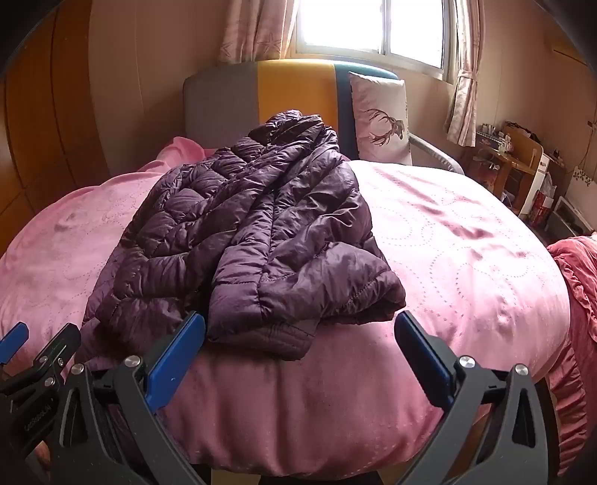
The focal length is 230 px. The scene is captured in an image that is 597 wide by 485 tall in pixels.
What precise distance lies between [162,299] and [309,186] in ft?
0.76

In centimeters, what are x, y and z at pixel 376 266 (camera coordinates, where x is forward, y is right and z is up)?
(20.4, 7.2, -1.5)

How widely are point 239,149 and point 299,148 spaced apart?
139mm

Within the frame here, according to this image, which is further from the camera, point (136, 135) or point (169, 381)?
point (136, 135)

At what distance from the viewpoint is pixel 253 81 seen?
88.0 cm

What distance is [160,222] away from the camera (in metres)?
0.28

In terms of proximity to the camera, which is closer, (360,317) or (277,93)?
(360,317)

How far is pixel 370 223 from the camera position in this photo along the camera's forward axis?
25.8 centimetres

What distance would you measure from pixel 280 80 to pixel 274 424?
4.015ft

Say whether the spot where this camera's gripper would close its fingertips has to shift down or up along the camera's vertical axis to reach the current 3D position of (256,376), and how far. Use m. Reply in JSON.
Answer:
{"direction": "down", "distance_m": 0.092}

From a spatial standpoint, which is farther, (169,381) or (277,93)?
(277,93)

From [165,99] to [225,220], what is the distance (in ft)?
4.65

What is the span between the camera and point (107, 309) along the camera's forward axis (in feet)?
0.69

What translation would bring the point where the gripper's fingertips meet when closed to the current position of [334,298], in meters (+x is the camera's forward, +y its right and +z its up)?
(0.059, 0.029, -0.003)

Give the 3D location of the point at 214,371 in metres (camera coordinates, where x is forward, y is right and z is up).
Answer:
(0.209, -0.089, -0.128)

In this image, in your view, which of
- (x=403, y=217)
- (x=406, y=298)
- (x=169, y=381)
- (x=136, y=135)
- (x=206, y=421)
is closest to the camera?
(x=169, y=381)

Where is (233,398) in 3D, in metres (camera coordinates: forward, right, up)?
(0.189, -0.066, -0.147)

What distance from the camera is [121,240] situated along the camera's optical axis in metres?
0.35

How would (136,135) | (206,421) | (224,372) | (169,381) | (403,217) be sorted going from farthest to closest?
(136,135)
(403,217)
(224,372)
(206,421)
(169,381)

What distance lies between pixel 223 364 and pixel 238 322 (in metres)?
0.08

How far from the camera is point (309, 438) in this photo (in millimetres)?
162

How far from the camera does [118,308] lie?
21.0cm

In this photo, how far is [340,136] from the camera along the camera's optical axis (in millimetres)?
1047

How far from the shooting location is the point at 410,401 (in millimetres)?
182

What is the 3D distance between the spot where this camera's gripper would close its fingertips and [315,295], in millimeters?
54

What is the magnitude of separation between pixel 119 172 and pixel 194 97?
3.215ft

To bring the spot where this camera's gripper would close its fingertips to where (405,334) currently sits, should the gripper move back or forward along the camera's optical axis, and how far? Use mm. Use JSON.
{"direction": "back", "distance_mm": 27}
